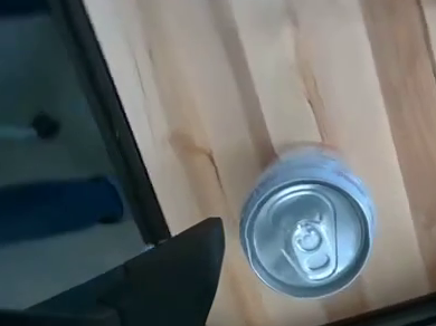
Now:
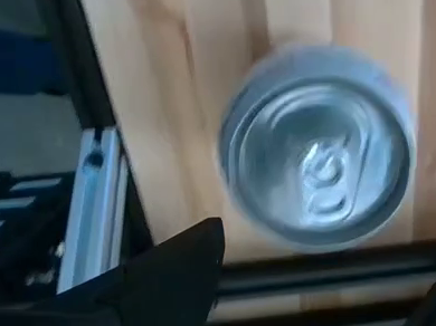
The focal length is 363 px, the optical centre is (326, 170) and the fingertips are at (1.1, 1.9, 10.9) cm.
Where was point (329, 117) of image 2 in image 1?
[305, 204]
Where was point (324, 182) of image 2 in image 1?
[312, 248]
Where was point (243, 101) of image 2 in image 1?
[249, 204]
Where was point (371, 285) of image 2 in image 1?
out of view
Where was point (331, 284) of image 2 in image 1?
out of view
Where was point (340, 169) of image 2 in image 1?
[321, 237]
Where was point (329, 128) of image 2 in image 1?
[307, 211]
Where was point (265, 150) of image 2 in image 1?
[269, 232]
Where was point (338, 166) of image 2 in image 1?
[319, 236]
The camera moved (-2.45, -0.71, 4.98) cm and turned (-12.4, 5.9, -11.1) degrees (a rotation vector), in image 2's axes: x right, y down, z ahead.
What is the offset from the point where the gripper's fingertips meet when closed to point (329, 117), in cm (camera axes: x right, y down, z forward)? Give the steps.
In image 1: (305, 204)
Lens distortion: small
With the camera's turn undone = (305, 204) rotated by (12.4, -5.9, 11.1) degrees = (268, 117)
Parallax in x = 268 - 329 = -61 px
Pixels from centre = 268 - 326 = -58 px
Depth = (focal length * move right - pixels from centre * move ahead) / parallax = (363 * (-2.45) - (-58) * 4.98) / (-61) = (-889.35 - (-288.84)) / (-61) = -600.51 / (-61) = 9.8 cm
Right of the camera = (x - centre x) * depth / focal length = (329 - 326) * 9.8 / 363 = 0.1 cm
Down from the camera = (y - centre y) * depth / focal length = (117 - 170) * 9.8 / 363 = -1.4 cm
From the fingertips = (right, down, depth) - fingertips = (0.1, -1.4, 9.8) - (1.1, 1.9, 10.9) = (-1.0, -3.3, -1.1) cm
Between the fingers? no
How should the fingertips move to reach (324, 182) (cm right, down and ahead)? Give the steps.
In image 1: (312, 248)
Lens distortion: small
With the camera's turn undone = (312, 248) rotated by (12.4, -5.9, 11.1) degrees = (268, 161)
Parallax in x = 268 - 324 = -56 px
Pixels from centre = 268 - 326 = -58 px
Depth = (focal length * move right - pixels from centre * move ahead) / parallax = (363 * (-2.45) - (-58) * 4.98) / (-56) = (-889.35 - (-288.84)) / (-56) = -600.51 / (-56) = 10.7 cm
Right of the camera = (x - centre x) * depth / focal length = (324 - 326) * 10.7 / 363 = -0.1 cm
Down from the camera = (y - centre y) * depth / focal length = (182 - 170) * 10.7 / 363 = 0.4 cm
From the fingertips = (right, down, depth) - fingertips = (-0.1, 0.4, 10.7) - (1.1, 1.9, 10.9) = (-1.2, -1.5, -0.2) cm
Between the fingers? maybe
